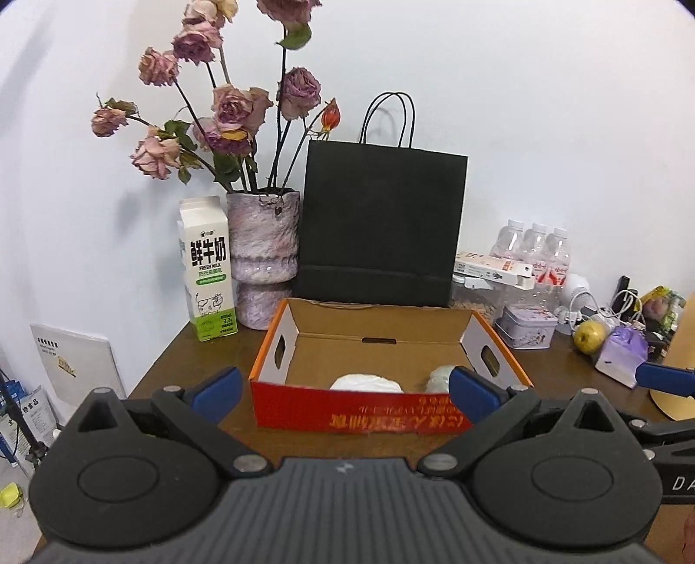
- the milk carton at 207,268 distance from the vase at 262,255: 0.089 m
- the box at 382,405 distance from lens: 0.323 m
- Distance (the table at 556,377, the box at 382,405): 0.345 m
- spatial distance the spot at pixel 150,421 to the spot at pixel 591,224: 0.831 m
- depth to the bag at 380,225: 0.493 m
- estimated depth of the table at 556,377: 0.452 m
